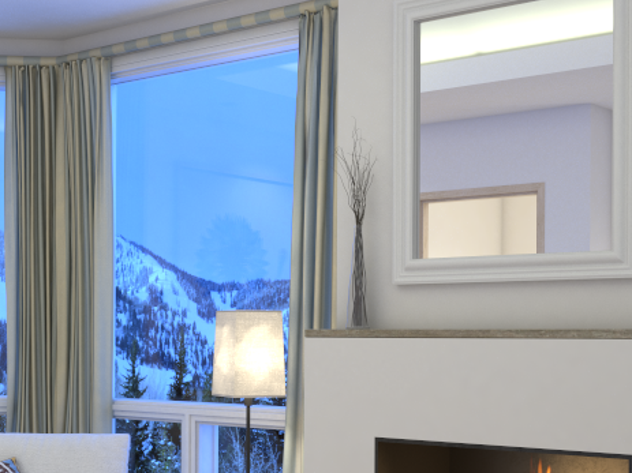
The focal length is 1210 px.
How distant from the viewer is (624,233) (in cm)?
355

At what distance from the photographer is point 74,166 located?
554 centimetres

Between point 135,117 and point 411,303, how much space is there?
6.68 ft

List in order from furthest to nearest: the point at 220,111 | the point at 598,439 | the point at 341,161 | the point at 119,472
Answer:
the point at 220,111, the point at 119,472, the point at 341,161, the point at 598,439

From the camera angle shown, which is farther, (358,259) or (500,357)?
(358,259)

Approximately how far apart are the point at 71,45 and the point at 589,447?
3.29 meters

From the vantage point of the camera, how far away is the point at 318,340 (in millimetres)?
4090

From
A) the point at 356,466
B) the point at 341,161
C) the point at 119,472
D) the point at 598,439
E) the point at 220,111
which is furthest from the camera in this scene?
the point at 220,111

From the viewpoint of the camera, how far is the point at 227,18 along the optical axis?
5102mm

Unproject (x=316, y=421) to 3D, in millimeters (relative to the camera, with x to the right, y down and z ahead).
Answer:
(0, 630, 4073)

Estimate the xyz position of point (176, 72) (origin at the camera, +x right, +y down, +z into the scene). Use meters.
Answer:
(-0.61, -0.72, 5.37)

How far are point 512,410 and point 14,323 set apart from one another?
9.02ft

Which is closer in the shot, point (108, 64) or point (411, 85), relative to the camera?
point (411, 85)

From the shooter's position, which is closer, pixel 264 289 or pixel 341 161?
pixel 341 161

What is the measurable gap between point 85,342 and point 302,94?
162cm

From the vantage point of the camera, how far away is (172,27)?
5290mm

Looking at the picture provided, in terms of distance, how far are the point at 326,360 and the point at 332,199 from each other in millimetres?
809

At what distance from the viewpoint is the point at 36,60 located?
5.62 m

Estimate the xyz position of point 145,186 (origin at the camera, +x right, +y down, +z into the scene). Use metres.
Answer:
(-0.77, -0.23, 5.45)

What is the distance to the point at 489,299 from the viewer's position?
382 cm

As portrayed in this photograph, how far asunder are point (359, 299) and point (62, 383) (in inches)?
79.3

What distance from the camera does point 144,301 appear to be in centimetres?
541

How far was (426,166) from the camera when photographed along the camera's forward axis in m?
3.99
